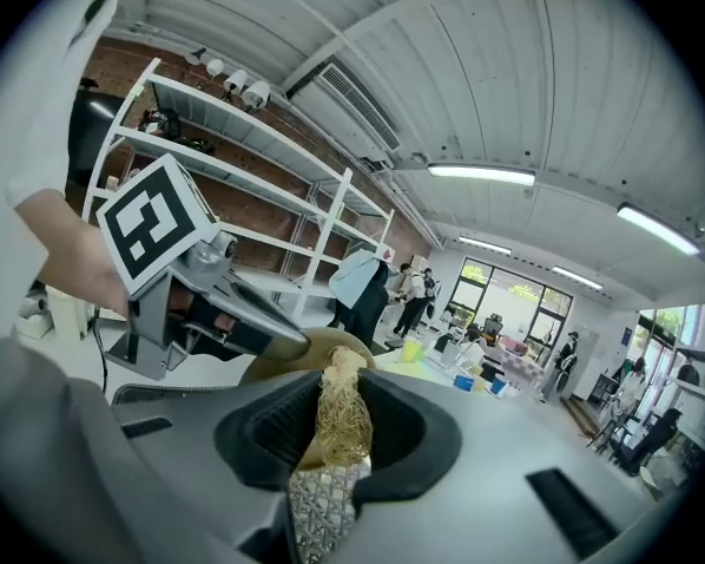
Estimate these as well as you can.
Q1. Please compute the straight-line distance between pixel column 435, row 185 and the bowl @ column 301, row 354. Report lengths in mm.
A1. 3559 mm

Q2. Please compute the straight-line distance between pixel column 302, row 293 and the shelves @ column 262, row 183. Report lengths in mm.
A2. 1136 mm

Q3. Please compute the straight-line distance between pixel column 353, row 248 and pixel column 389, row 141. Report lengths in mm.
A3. 1629 mm

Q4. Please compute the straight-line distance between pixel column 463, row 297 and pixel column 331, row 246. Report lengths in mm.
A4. 4201 mm

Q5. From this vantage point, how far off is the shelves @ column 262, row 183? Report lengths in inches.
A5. 48.2 in

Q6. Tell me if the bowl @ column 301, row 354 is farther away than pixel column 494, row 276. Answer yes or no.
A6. no

